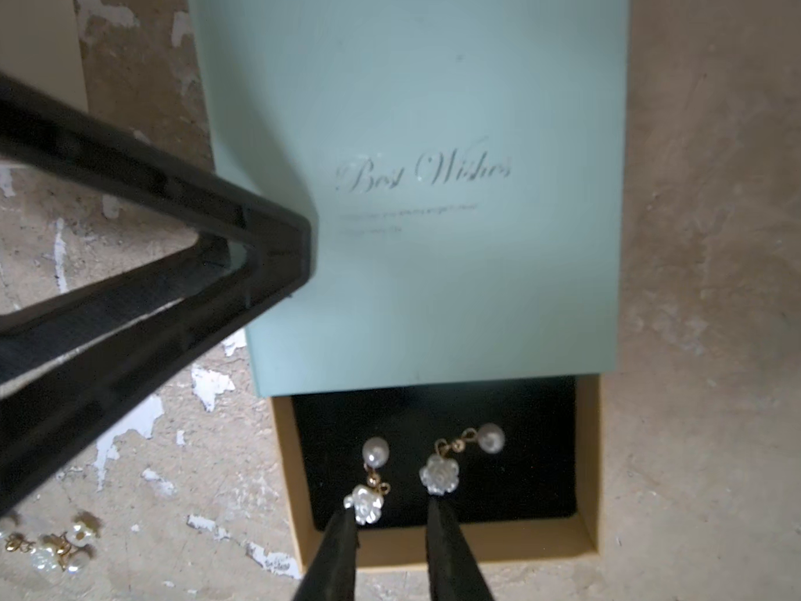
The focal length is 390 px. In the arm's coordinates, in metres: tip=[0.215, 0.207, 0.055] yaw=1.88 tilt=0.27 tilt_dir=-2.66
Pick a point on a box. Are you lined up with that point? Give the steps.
Box: pixel (412, 171)
Spot straight below the gripper: (395, 457)
Offset right in the picture ≈ 0.004 m
Offset up in the picture ≈ 0.079 m
Picture right, in the arm's axes = (cos(yaw), sin(yaw)) = (cos(1.88), sin(1.88)) = (-0.304, 0.953)
Picture up, in the arm's axes = (-sin(yaw), cos(yaw)) = (-0.953, -0.304)
Move = offset right × picture right + offset up × picture up = 0.004 × (-0.304, 0.953) + 0.079 × (-0.953, -0.304) = (-0.077, -0.020) m
New position = tip + move = (0.215, 0.207) + (-0.077, -0.020) = (0.138, 0.187) m
Distance to move = √((-0.077)² + (-0.020)²) = 0.080 m
Lined up (within 0.02 m)? 0.080 ≥ 0.02, so no
